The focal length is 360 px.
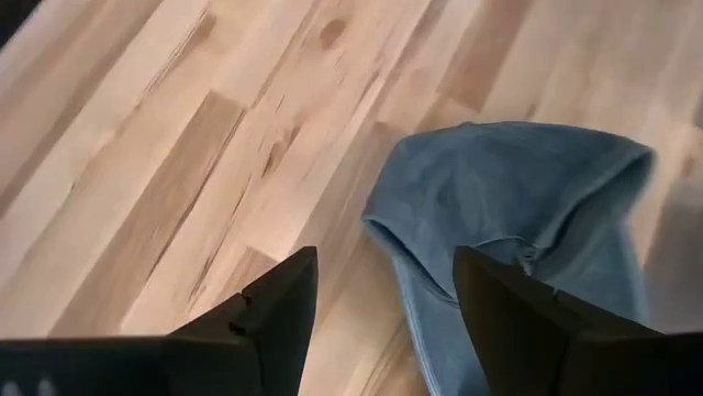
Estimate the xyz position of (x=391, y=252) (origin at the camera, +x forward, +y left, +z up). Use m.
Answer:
(0.230, -0.022, -0.035)

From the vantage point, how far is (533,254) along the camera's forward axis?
0.28 metres

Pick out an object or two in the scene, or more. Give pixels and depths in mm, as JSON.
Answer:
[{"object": "denim cap", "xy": [516, 209], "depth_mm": 284}]

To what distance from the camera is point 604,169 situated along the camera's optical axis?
26.6 centimetres

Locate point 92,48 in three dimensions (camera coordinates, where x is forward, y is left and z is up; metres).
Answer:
(0.312, 0.236, 0.132)

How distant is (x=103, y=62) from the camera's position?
310 millimetres

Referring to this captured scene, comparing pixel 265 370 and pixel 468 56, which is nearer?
pixel 265 370

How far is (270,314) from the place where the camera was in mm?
65

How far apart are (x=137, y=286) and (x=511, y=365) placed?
0.28 metres

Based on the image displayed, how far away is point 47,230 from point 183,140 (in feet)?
0.41

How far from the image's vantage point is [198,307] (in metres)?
0.27

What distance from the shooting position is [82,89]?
30.4 cm

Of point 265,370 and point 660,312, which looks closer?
point 265,370

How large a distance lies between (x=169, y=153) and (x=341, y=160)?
14.3 cm

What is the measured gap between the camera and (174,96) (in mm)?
306

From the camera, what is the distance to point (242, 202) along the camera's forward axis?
0.29 metres

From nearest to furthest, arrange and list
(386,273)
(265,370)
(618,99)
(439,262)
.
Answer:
(265,370) < (439,262) < (386,273) < (618,99)

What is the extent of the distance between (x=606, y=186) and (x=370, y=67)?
0.698ft
